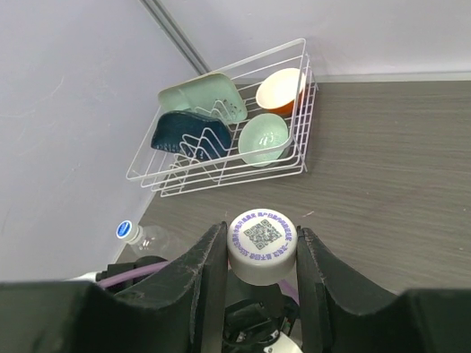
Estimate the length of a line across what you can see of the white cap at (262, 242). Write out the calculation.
Real span ≈ 3.1 cm
Edges: (262, 209), (262, 285)
Apparent span = 285 − 209 = 76 px
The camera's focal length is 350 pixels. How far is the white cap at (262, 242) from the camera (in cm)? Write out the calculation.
Distance from the camera = focal length × real span / apparent span = 350 × 3.1 / 76 = 14.3 cm
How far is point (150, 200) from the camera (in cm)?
87.5
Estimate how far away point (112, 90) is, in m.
0.820
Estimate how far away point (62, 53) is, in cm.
71.8
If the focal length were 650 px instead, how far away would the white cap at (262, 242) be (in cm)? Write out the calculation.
Distance from the camera = focal length × real span / apparent span = 650 × 3.1 / 76 = 26.5 cm
